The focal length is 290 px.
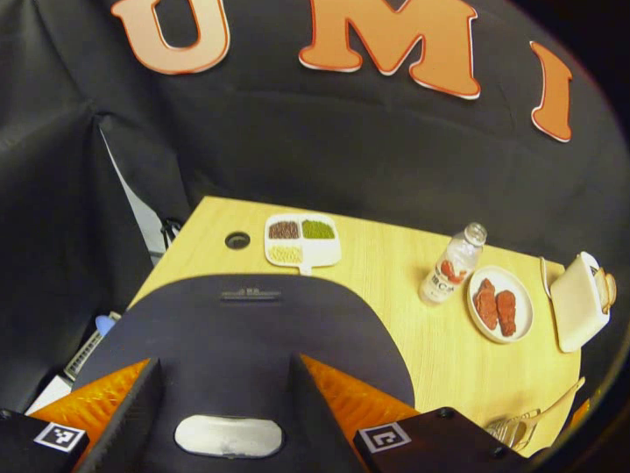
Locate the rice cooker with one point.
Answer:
(240, 342)

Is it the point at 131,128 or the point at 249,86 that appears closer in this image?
the point at 249,86

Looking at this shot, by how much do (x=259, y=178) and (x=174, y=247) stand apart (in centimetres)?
28.0

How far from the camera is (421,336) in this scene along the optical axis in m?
0.453

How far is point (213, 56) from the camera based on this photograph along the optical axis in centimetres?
42.9

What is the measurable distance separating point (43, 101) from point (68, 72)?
0.445ft

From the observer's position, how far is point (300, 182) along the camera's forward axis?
2.140ft

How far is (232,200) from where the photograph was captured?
0.684m

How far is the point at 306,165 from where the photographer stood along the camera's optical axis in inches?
24.23

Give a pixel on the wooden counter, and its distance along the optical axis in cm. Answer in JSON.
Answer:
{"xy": [415, 360], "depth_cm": 41.7}

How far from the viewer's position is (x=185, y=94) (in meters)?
0.508

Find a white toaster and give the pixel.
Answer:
(576,302)

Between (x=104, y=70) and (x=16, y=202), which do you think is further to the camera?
(x=104, y=70)

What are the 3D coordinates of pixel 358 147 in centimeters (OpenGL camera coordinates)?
(10.1, 20.4, -55.6)

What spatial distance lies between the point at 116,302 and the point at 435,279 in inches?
41.06

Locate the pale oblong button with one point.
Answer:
[228, 435]

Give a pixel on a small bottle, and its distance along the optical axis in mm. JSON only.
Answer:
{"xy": [453, 264], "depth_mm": 420}

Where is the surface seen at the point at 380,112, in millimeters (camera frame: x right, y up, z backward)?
(144, 262, -485)

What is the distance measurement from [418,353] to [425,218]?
364mm

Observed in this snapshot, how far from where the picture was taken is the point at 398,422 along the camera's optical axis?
0.257 ft

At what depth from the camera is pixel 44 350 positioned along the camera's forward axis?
1.555ft
